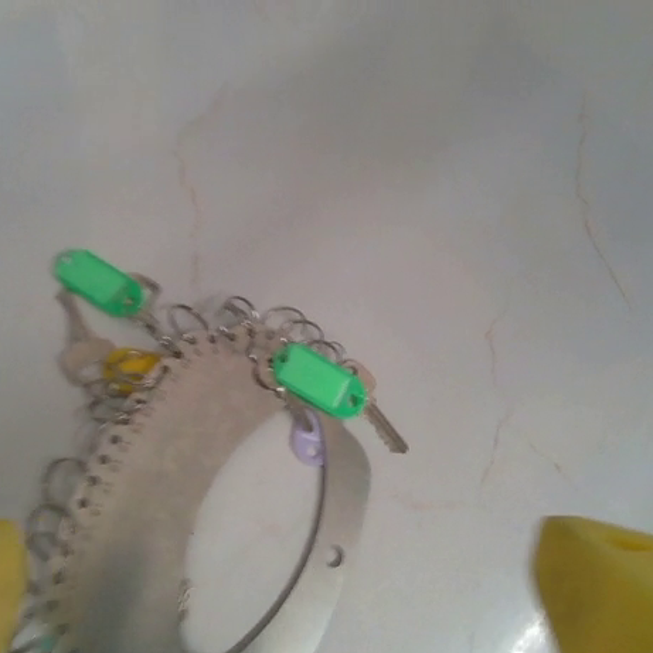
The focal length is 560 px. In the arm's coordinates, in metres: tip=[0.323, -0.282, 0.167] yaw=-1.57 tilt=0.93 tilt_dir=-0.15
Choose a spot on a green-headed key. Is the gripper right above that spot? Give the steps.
Green-headed key: pixel (322, 383)
Spot straight below the gripper: (207, 588)
Gap right in the picture ≈ 0.049 m
Gap up in the picture ≈ 0.089 m
Picture right, in the arm's axes = (cos(yaw), sin(yaw)) = (cos(-1.57), sin(-1.57)) = (0.001, -1.000)
Picture up, in the arm's axes = (-sin(yaw), cos(yaw)) = (1.000, 0.001)
Move = gap right · picture right + gap up · picture up = 0.049 · (0.001, -1.000) + 0.089 · (1.000, 0.001) = (0.089, -0.049) m
Goal = tip + move = (0.323, -0.282) + (0.089, -0.049) = (0.412, -0.331) m
Length of the move = √(0.089² + (-0.049)²) = 0.102 m
Lined up (within 0.02 m)? 0.102 ≥ 0.02, so no
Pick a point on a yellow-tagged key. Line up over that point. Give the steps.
Yellow-tagged key: pixel (128, 361)
Spot straight below the gripper: (207, 588)
Gap right in the picture ≈ -0.042 m
Gap up in the picture ≈ 0.097 m
Picture right, in the arm's axes = (cos(yaw), sin(yaw)) = (cos(-1.57), sin(-1.57)) = (0.001, -1.000)
Picture up, in the arm's axes = (-sin(yaw), cos(yaw)) = (1.000, 0.001)
Move = gap right · picture right + gap up · picture up = -0.042 · (0.001, -1.000) + 0.097 · (1.000, 0.001) = (0.097, 0.042) m
Goal = tip + move = (0.323, -0.282) + (0.097, 0.042) = (0.420, -0.240) m
Length of the move = √(0.097² + 0.042²) = 0.106 m
Already lined up (within 0.02 m)? 0.106 ≥ 0.02, so no
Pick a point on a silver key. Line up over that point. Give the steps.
Silver key: pixel (391, 438)
Spot straight below the gripper: (207, 588)
Gap right in the picture ≈ 0.086 m
Gap up in the picture ≈ 0.067 m
Picture right, in the arm's axes = (cos(yaw), sin(yaw)) = (cos(-1.57), sin(-1.57)) = (0.001, -1.000)
Picture up, in the arm's axes = (-sin(yaw), cos(yaw)) = (1.000, 0.001)
Move = gap right · picture right + gap up · picture up = 0.086 · (0.001, -1.000) + 0.067 · (1.000, 0.001) = (0.067, -0.086) m
Goal = tip + move = (0.323, -0.282) + (0.067, -0.086) = (0.390, -0.368) m
Length of the move = √(0.067² + (-0.086)²) = 0.109 m
Already lined up (within 0.02 m)? 0.109 ≥ 0.02, so no
